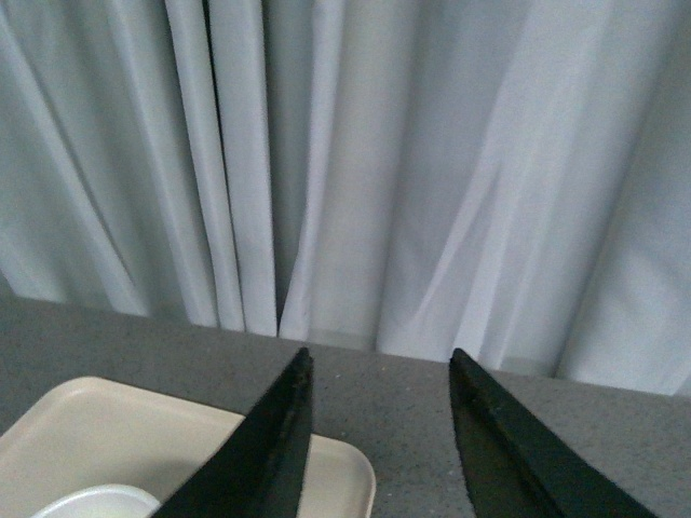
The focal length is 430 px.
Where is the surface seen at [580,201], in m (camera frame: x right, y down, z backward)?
(0.194, -0.052, -0.353)

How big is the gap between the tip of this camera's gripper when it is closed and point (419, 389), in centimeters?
35.3

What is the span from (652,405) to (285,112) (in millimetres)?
433

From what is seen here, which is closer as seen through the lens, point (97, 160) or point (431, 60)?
point (431, 60)

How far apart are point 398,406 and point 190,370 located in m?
0.221

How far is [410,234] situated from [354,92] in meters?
0.123

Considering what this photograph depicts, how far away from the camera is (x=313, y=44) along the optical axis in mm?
284

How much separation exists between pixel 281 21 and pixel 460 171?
174 mm

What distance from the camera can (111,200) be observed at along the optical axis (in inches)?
17.55

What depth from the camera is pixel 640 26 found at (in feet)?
0.911

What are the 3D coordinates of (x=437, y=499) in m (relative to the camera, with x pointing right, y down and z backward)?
(0.072, 0.184, -0.334)

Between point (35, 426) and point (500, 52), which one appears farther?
point (35, 426)

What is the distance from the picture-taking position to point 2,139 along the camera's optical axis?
440mm

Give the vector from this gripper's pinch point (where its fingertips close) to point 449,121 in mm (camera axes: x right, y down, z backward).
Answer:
(63, -120, -193)

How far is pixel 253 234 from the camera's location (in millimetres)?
416

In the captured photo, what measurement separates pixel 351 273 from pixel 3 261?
425mm

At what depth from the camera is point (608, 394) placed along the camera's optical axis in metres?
0.419

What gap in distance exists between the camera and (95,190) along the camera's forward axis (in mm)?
431

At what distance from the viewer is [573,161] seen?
33.2 centimetres

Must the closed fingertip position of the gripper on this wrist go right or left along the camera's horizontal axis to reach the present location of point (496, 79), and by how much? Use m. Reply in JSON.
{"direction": "right", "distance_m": 0.084}

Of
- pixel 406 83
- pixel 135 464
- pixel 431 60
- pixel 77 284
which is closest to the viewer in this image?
pixel 431 60

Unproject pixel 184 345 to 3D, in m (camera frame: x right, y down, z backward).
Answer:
(-0.184, 0.093, -0.489)

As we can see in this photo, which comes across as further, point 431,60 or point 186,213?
point 186,213

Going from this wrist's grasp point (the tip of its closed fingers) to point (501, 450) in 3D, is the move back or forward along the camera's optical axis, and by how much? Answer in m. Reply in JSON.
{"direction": "back", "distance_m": 0.029}

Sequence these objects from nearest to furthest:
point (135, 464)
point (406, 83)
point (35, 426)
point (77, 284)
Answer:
point (406, 83), point (135, 464), point (35, 426), point (77, 284)

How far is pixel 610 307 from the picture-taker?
0.373 meters

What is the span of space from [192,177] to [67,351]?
0.260 metres
